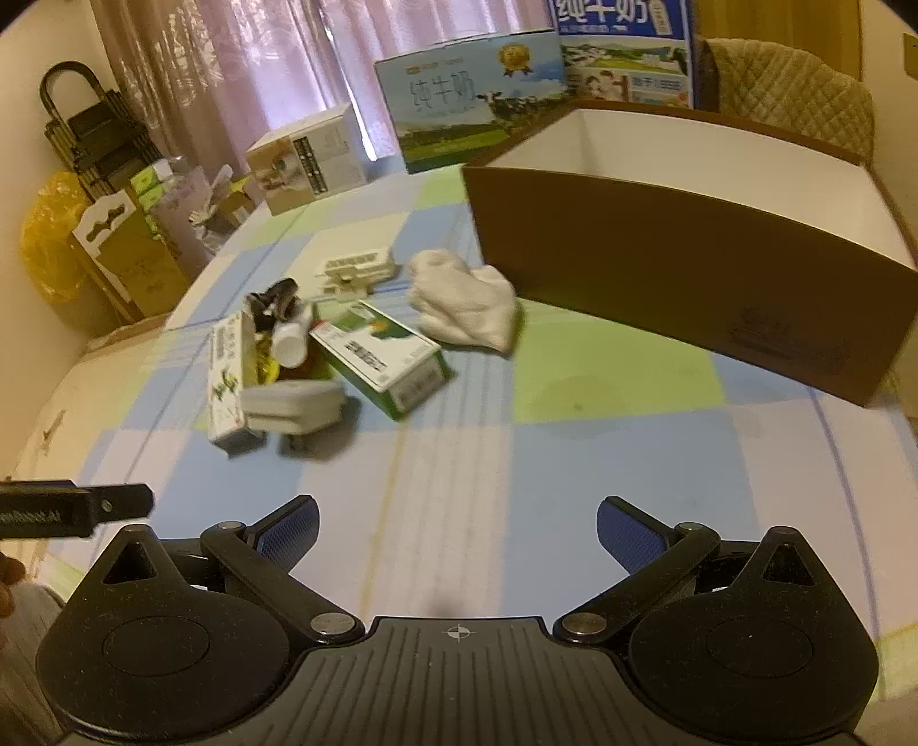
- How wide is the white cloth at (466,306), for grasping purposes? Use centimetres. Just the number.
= 8.3
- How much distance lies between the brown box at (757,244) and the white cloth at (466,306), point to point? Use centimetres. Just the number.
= 20.3
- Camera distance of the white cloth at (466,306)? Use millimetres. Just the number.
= 306
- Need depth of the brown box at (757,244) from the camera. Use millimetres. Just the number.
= 195
